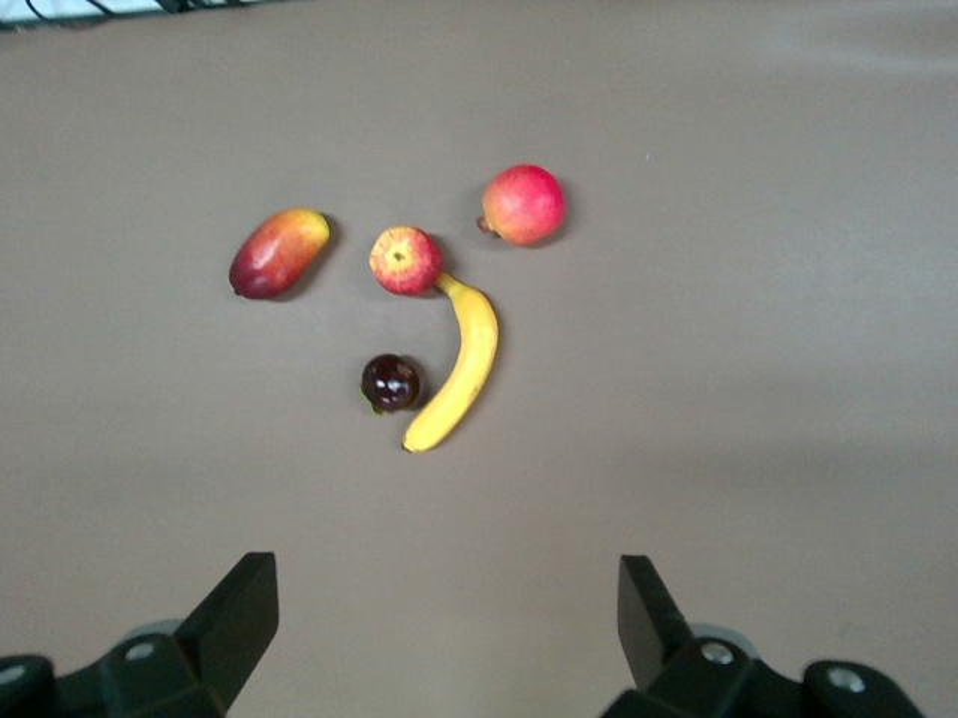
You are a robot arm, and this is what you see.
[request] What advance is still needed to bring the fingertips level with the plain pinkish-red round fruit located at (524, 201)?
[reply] 15.5 inches
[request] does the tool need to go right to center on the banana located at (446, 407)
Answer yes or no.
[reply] no
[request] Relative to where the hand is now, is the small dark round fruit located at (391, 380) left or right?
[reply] left
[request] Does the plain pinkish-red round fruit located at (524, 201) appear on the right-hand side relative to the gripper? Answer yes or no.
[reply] yes
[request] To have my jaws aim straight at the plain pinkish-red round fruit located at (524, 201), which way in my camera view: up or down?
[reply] up
